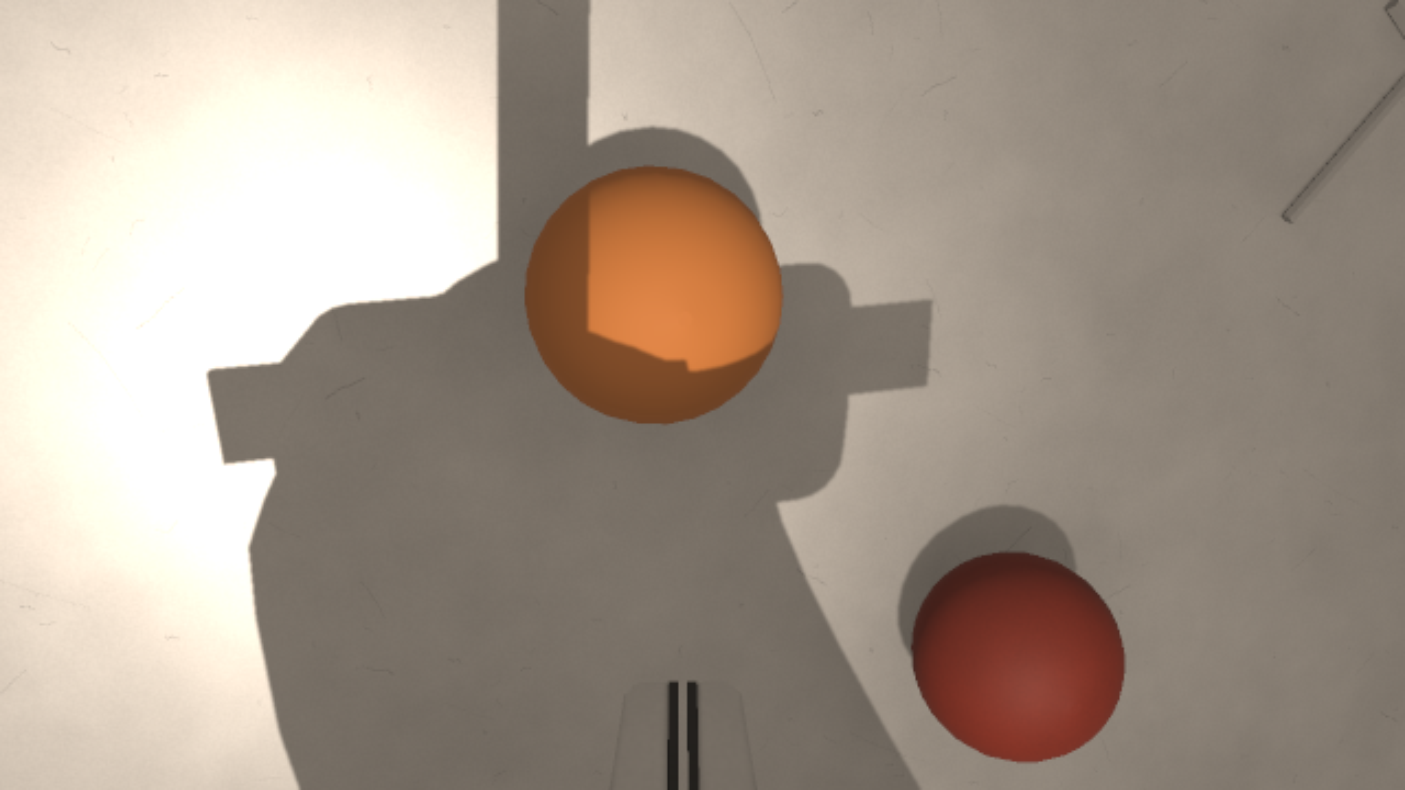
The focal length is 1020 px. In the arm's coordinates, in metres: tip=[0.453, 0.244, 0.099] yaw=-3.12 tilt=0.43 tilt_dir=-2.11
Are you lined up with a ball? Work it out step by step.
Ball: at (653, 295)
Going straight down, the gripper lands at: (549, 400)
Gap right in the picture ~ 0.016 m
Gap up in the picture ~ 0.035 m
Picture right, in the arm's axes = (cos(yaw), sin(yaw)) = (cos(-3.12), sin(-3.12)) = (-1.000, -0.022)
Picture up, in the arm's axes = (-sin(yaw), cos(yaw)) = (0.022, -1.000)
Move = gap right * picture right + gap up * picture up = 0.016 * (-1.000, -0.022) + 0.035 * (0.022, -1.000) = (-0.015, -0.035) m
New position = tip + move = (0.453, 0.244) + (-0.015, -0.035) = (0.438, 0.209) m
Distance to move = sqrt((-0.015)**2 + (-0.035)**2) = 0.038 m
Lined up (within 0.02 m)? 0.038 >= 0.02, so no
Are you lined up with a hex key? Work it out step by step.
Hex key: at (1359, 132)
Going straight down, the gripper lands at: (549, 400)
Gap right in the picture ~ 0.235 m
Gap up in the picture ~ 0.064 m
Picture right, in the arm's axes = (cos(yaw), sin(yaw)) = (cos(-3.12), sin(-3.12)) = (-1.000, -0.022)
Picture up, in the arm's axes = (-sin(yaw), cos(yaw)) = (0.022, -1.000)
Move = gap right * picture right + gap up * picture up = 0.235 * (-1.000, -0.022) + 0.064 * (0.022, -1.000) = (-0.234, -0.069) m
New position = tip + move = (0.453, 0.244) + (-0.234, -0.069) = (0.219, 0.175) m
Distance to move = sqrt((-0.234)**2 + (-0.069)**2) = 0.244 m
Lined up (within 0.02 m)? 0.244 >= 0.02, so no
